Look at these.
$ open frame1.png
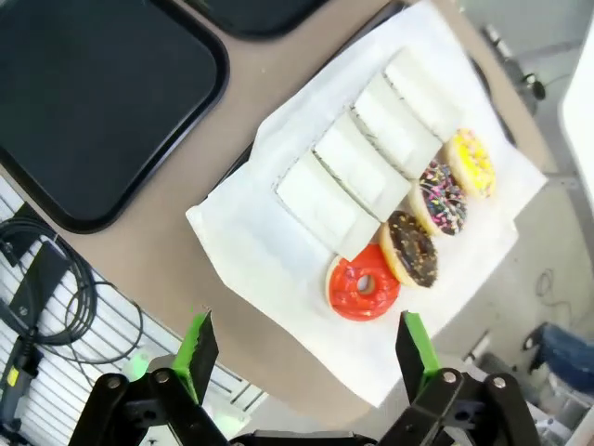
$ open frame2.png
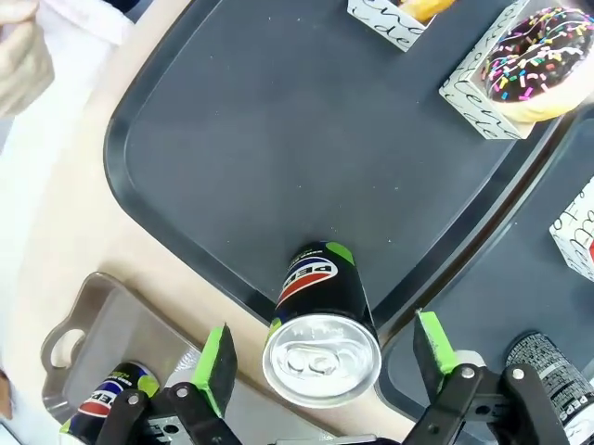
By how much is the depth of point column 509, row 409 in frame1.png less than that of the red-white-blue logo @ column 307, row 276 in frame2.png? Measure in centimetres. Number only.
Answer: 10.0
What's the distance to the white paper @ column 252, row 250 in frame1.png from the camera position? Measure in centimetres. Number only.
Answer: 27.2
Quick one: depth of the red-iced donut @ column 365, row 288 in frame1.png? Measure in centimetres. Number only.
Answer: 32.2
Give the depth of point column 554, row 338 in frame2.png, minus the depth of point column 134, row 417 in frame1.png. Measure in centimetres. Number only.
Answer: 17.4
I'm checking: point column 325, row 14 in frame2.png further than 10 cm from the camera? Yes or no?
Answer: yes
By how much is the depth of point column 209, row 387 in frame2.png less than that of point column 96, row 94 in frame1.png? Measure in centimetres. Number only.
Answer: 13.1
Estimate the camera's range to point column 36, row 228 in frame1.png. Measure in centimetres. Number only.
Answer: 34.4
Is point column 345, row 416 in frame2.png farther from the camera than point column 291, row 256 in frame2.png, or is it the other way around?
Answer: point column 345, row 416 in frame2.png
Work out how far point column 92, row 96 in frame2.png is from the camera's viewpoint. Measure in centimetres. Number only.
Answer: 22.0
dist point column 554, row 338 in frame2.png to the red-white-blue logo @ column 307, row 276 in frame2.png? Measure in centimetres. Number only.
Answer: 27.6
